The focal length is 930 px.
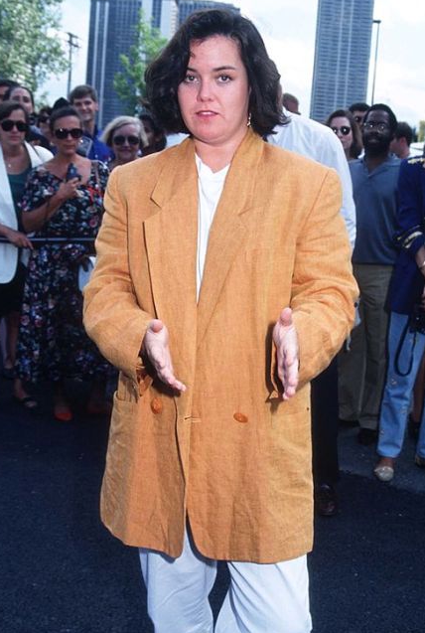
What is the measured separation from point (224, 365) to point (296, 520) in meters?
0.43

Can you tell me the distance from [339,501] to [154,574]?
2660 mm

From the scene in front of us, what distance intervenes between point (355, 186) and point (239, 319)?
420 cm

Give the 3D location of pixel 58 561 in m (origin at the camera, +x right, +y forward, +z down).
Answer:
(-0.67, 4.04, 1.07)

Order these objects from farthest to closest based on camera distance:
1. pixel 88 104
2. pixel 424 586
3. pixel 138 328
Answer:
pixel 88 104 → pixel 424 586 → pixel 138 328

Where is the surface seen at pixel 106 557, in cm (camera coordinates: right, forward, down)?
(-47, 409, 106)

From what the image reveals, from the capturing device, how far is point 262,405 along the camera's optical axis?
7.47 feet

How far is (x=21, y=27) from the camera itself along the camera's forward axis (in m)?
44.6

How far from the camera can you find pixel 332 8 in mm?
10506

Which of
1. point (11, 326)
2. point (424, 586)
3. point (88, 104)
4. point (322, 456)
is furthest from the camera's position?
point (88, 104)

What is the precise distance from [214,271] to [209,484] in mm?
534

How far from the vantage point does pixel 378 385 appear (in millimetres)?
6255

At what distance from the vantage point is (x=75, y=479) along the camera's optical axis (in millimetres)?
5162

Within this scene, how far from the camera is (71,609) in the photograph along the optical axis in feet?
11.8

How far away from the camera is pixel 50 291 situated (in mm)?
6331

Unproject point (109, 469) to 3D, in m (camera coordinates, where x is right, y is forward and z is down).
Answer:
(-0.28, 2.49, 0.41)

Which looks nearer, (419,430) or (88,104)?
(419,430)

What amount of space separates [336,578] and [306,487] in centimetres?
180

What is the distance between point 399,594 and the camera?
3846 mm

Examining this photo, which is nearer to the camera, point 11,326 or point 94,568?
point 94,568

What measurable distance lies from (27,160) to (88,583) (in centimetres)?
367

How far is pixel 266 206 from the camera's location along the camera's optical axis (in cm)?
228
